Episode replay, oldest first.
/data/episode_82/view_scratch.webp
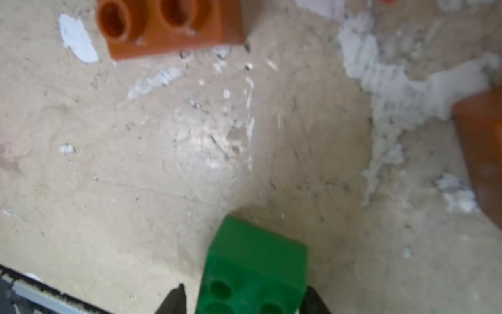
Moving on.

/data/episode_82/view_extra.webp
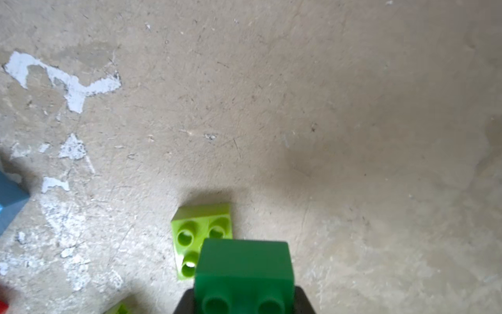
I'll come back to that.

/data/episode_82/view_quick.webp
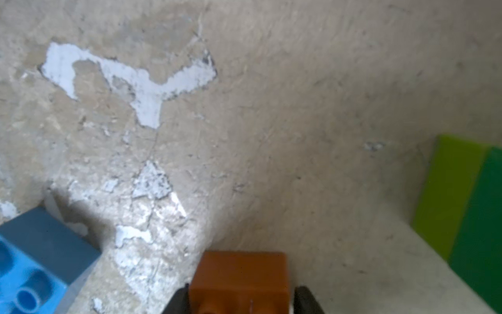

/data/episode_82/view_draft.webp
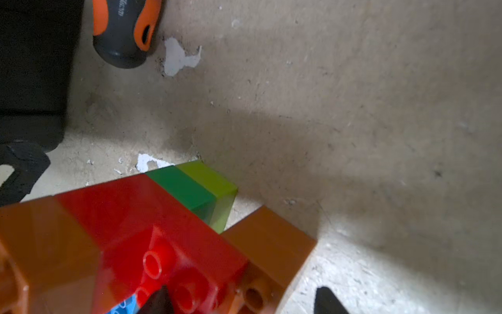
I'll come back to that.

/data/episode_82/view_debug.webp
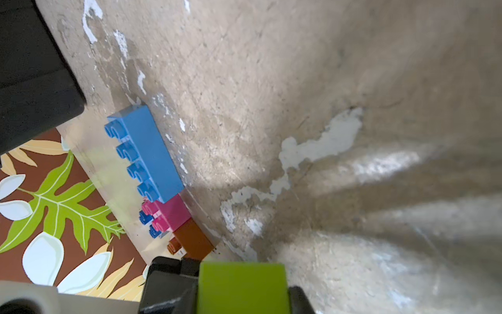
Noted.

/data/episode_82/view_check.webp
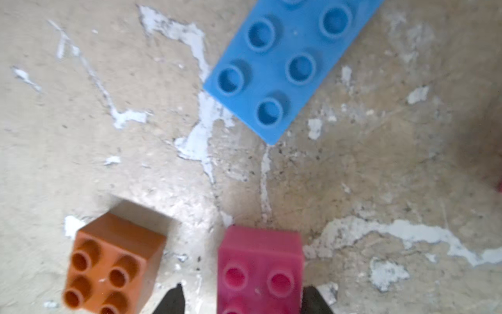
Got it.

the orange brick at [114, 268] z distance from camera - 10.1 centimetres
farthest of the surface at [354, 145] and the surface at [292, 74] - the surface at [354, 145]
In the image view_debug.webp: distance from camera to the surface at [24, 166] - 58.8 centimetres
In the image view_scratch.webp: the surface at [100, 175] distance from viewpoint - 10.8 centimetres
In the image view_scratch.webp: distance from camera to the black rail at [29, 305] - 15.4 centimetres
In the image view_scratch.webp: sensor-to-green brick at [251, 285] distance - 8.3 centimetres
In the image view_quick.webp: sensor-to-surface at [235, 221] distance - 9.8 centimetres
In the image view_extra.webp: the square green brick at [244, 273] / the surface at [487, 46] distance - 18.3 centimetres
